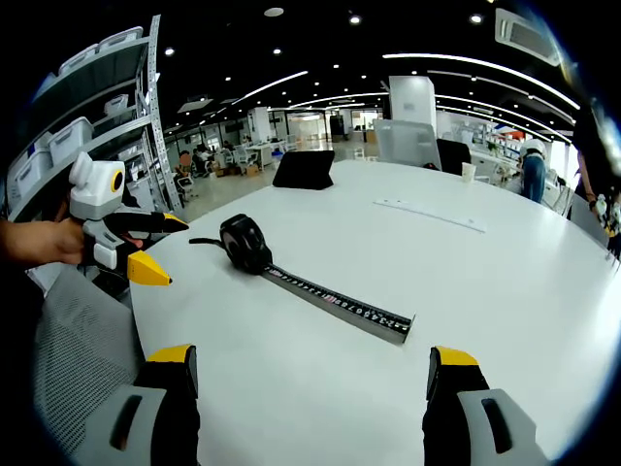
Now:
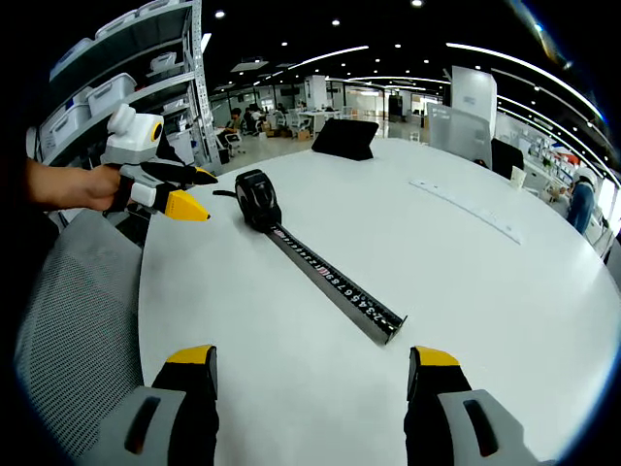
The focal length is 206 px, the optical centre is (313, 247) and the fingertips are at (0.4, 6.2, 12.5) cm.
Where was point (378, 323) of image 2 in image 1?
[393, 328]
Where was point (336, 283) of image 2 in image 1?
[345, 306]
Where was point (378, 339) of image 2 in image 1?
[396, 340]
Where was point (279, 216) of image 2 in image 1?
[270, 256]
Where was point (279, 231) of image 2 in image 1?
[274, 270]
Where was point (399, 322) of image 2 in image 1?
[409, 322]
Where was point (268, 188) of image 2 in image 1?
[257, 232]
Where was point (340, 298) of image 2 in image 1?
[353, 317]
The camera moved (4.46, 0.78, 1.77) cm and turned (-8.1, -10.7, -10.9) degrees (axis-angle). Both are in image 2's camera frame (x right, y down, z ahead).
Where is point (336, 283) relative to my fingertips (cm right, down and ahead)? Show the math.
Match in image 1: (345, 306)
Lens distortion: small
Corrected for the turn = (345, 306) rotated by (8.1, 10.7, 10.9) degrees = (375, 286)
Parallax in x = 375 − 336 = 39 px
Pixels from centre = 375 − 313 = 62 px
Depth = (focal length × move right − pixels from centre × move ahead) / parallax = (206 × 4.46 − 62 × 1.77) / 39 = (918.76 − 109.74) / 39 = 809.02 / 39 = 20.7 cm
Right of the camera = (x − centre x) × depth / focal length = (336 − 313) × 20.7 / 206 = 2.3 cm
Down from the camera = (y − centre y) × depth / focal length = (283 − 247) × 20.7 / 206 = 3.6 cm
Offset = (right, down, depth) − fingertips = (2.3, 3.6, 20.7) − (0.4, 6.2, 12.5) = (1.9, -2.6, 8.2) cm
If I closed now, would that point be between the fingertips? no
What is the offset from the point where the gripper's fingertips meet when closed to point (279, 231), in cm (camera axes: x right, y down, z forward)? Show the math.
Match in image 1: (274, 270)
Lens distortion: small
Corrected for the turn = (274, 270) rotated by (8.1, 10.7, 10.9) degrees = (312, 237)
Parallax in x = 312 − 279 = 33 px
Pixels from centre = 312 − 313 = -1 px
Depth = (focal length × move right − pixels from centre × move ahead) / parallax = (206 × 4.46 − (-1) × 1.77) / 33 = (918.76 − (-1.77)) / 33 = 920.53 / 33 = 27.9 cm
Right of the camera = (x − centre x) × depth / focal length = (279 − 313) × 27.9 / 206 = -4.6 cm
Down from the camera = (y − centre y) × depth / focal length = (231 − 247) × 27.9 / 206 = -2.2 cm
Offset = (right, down, depth) − fingertips = (-4.6, -2.2, 27.9) − (0.4, 6.2, 12.5) = (-5.0, -8.4, 15.4) cm
If I closed now, would that point be between the fingertips? no
